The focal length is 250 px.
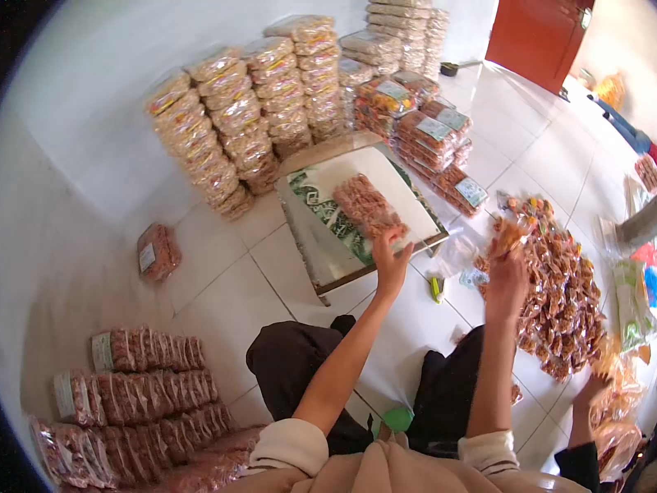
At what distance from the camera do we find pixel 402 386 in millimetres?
640

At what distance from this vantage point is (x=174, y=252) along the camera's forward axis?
35.66 inches

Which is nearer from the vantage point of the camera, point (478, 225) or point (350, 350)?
point (350, 350)

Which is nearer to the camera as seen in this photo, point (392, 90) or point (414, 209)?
point (414, 209)

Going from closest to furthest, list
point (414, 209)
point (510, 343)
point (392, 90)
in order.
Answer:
point (510, 343)
point (414, 209)
point (392, 90)

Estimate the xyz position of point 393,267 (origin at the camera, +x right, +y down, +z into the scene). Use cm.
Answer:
(11.2, 3.6, 42.5)

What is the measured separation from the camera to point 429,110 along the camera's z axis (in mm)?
825

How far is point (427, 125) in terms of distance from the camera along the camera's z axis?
738mm

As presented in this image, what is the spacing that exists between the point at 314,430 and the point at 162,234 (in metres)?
0.997

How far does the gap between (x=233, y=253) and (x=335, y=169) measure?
1.593 feet

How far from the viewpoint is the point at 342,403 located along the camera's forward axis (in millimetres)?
312

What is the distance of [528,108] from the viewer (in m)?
1.125

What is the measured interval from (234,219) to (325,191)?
1.368 ft

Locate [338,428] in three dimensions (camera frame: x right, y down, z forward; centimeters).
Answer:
(1.0, 37.5, 42.3)

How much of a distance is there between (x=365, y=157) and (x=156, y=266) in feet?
2.964

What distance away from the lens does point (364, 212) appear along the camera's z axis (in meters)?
0.654

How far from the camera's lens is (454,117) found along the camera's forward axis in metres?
0.755

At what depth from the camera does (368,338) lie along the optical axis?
1.184ft

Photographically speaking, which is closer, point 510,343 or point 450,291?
point 510,343

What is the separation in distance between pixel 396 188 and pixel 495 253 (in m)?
0.430

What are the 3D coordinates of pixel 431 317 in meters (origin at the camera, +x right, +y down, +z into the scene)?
(0.311, 0.217, 0.700)

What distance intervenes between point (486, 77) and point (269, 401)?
92.36 inches

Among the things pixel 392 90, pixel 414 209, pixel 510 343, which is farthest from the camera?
pixel 392 90
